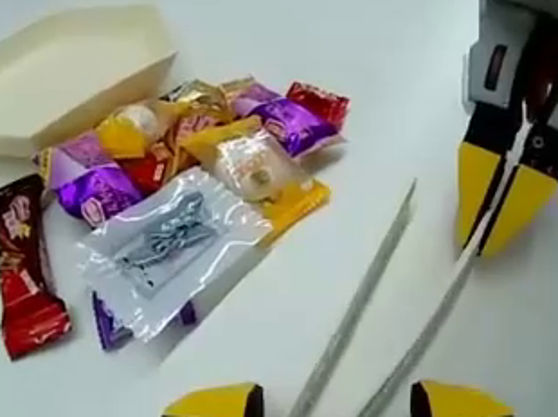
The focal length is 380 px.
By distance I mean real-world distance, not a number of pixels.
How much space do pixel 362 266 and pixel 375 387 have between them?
2.31 inches

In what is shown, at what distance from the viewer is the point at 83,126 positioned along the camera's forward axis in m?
0.199

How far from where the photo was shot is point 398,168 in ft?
0.726

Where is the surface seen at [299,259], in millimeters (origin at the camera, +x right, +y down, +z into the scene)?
(9, 24, 174)

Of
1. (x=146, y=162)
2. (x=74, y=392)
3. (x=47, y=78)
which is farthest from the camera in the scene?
(x=47, y=78)

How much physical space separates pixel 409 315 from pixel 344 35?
0.295 meters

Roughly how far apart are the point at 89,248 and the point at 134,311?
35 mm

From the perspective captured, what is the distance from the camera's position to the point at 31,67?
0.275m

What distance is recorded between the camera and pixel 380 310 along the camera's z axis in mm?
159

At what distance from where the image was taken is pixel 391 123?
0.827ft

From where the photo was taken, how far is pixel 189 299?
147mm

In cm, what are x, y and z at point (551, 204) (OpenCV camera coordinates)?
(18.7, -0.4, 21.4)

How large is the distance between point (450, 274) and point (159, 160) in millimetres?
160

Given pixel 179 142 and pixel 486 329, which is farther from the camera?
pixel 179 142

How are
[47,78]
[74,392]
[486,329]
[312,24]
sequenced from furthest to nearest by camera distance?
[312,24] → [47,78] → [486,329] → [74,392]

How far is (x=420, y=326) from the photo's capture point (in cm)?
15.4

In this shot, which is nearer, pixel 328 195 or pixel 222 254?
pixel 222 254

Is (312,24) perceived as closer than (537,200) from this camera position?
No

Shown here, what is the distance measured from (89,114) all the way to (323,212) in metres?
0.147

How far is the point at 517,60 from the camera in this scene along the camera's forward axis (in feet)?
0.484

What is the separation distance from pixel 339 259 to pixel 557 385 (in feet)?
0.417

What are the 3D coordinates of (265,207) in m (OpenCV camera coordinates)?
(-0.007, 0.000, 0.184)

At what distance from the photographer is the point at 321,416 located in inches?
5.01
